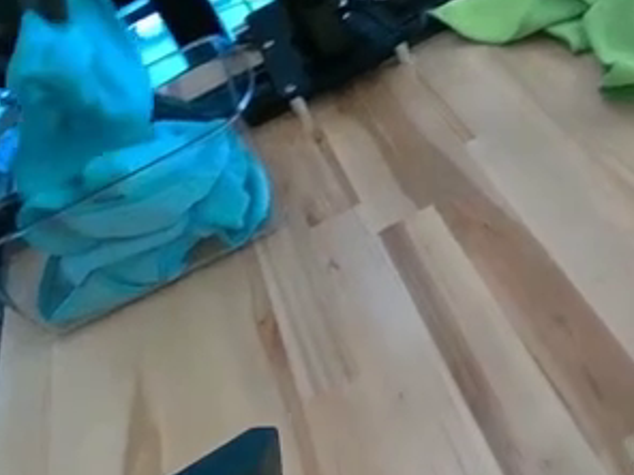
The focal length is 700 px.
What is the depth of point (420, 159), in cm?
53.6
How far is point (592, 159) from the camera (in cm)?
47.3
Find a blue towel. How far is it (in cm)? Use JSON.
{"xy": [140, 187], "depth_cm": 48.1}
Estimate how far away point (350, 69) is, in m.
0.628
